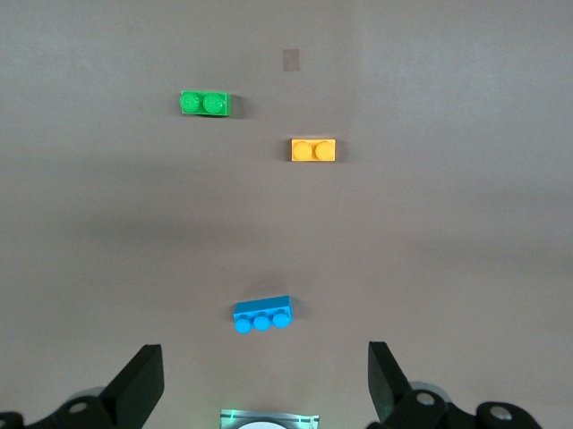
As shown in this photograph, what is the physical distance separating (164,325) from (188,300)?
71 millimetres

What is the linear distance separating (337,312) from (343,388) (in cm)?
16.8

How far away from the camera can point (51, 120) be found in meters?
0.526

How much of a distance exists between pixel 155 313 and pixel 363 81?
52.1 centimetres

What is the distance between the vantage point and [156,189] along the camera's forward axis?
1.823 feet

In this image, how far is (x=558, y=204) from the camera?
0.553m

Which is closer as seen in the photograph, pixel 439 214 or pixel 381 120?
pixel 381 120

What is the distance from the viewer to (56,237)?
1.904 ft

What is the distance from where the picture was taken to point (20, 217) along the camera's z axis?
1.873ft

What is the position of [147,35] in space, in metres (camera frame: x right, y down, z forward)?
(-0.203, -0.262, 0.491)

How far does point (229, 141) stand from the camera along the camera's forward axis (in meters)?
0.534

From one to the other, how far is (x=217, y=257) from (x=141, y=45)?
1.123 ft

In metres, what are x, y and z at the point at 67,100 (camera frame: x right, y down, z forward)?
(-0.334, -0.178, 0.518)

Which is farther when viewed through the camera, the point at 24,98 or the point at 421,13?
the point at 24,98

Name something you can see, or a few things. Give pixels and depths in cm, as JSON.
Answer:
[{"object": "blue brick", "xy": [261, 314], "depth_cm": 57.7}]

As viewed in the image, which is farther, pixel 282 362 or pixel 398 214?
pixel 282 362

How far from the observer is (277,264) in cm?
59.1

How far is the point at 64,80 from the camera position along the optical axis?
510 millimetres
